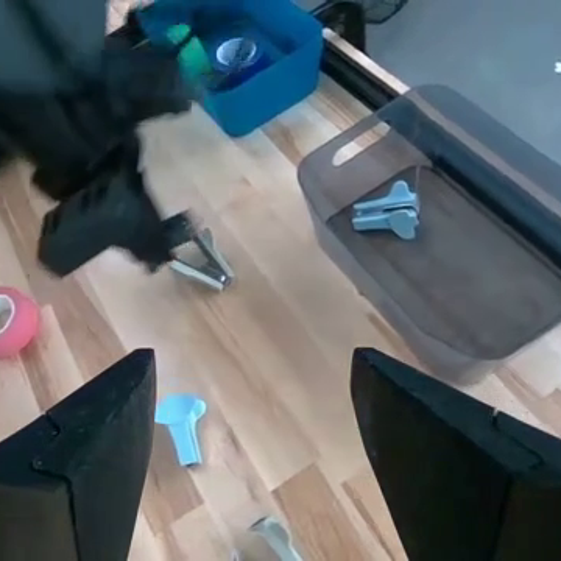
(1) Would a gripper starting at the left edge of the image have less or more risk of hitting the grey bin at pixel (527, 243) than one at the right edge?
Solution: less
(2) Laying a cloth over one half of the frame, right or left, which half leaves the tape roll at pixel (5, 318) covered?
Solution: left
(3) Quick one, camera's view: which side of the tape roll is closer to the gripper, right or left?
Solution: right
